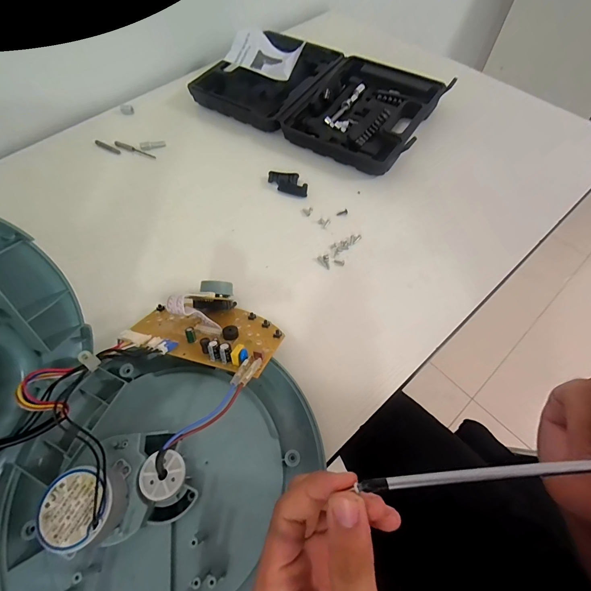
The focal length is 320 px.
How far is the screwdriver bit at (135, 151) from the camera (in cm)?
47.1
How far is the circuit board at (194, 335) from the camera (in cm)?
29.7
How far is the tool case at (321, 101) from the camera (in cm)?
49.1
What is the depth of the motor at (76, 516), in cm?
22.2
